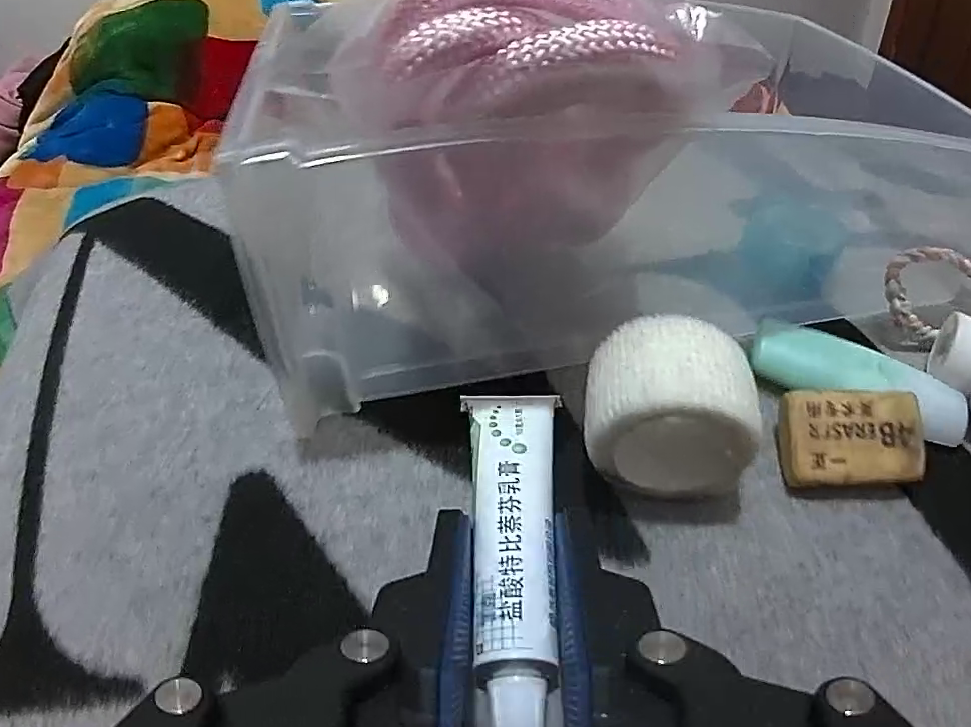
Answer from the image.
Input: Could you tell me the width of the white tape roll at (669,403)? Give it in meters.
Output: 0.036 meters
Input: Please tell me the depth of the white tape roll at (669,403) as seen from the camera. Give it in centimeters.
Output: 11.7 centimeters
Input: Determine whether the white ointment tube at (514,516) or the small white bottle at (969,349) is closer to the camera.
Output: The white ointment tube
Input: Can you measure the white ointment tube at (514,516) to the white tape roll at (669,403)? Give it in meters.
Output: 0.037 meters
